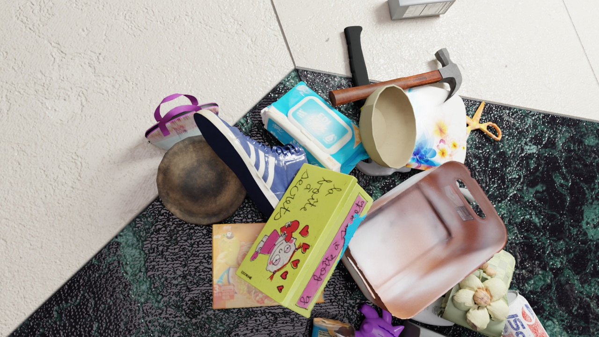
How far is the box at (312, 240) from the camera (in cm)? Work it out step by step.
Opposite edges: (346, 174), (275, 302)
Real span across the view ≈ 23.5 cm
Span in the image = √((346 - 275)² + (302 - 174)²) = 146 px
Focal length ≈ 430 px
Depth = focal length × real span / span in the image = 430 × 23.5 / 146 = 69.2 cm
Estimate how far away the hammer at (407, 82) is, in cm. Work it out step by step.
Opposite edges: (332, 106), (451, 60)
Real span across the view ≈ 25.4 cm
Span in the image = √((451 - 332)² + (106 - 60)²) = 128 px
Depth = focal length × real span / span in the image = 430 × 25.4 / 128 = 85.3 cm
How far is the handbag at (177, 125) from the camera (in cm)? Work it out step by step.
Opposite edges: (190, 94), (165, 149)
Real span across the view ≈ 10.5 cm
Span in the image = √((190 - 165)² + (149 - 94)²) = 60 px
Depth = focal length × real span / span in the image = 430 × 10.5 / 60 = 75.2 cm
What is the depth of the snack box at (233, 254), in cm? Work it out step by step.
Opposite edges: (245, 223), (245, 307)
Real span across the view ≈ 15.3 cm
Span in the image = 307 - 223 = 84 px
Depth = focal length × real span / span in the image = 430 × 15.3 / 84 = 78.3 cm
